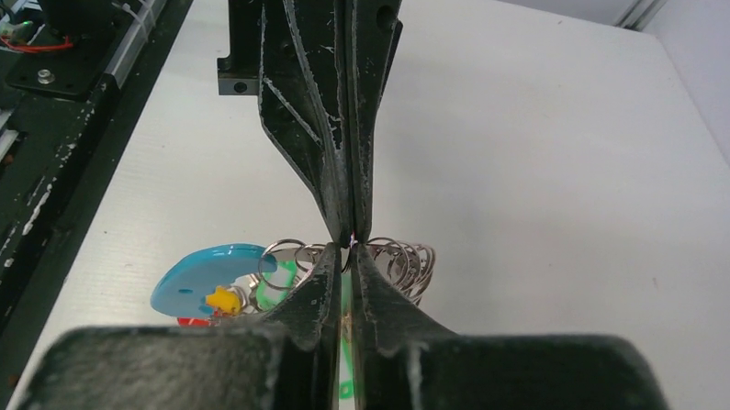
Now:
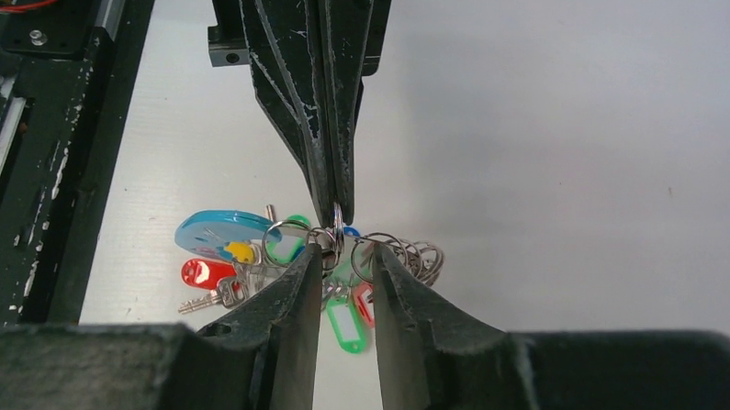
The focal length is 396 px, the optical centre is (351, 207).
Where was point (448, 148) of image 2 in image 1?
[440, 220]
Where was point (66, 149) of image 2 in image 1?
[50, 185]
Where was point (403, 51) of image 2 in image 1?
[400, 126]
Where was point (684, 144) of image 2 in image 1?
[663, 236]
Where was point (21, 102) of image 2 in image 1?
[13, 134]
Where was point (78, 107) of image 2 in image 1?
[71, 146]
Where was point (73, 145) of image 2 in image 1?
[57, 182]
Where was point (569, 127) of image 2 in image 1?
[556, 210]
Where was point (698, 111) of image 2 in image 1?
[672, 206]
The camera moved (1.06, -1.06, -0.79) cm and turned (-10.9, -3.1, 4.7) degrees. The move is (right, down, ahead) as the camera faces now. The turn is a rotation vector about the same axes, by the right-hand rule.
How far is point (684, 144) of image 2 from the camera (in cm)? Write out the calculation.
In image 1: (663, 236)
Lens distortion: small
Corrected for the turn = (663, 236) rotated by (10.9, 3.1, -4.7) degrees = (701, 132)
Disparity in x = 701 - 684 = 17 px
Pixels from centre = 701 - 351 = 350 px
Depth = (focal length * move right - pixels from centre * move ahead) / disparity = (396 * 1.06 - 350 * (-0.79)) / 17 = (419.76 - (-276.5)) / 17 = 696.26 / 17 = 41.0 cm
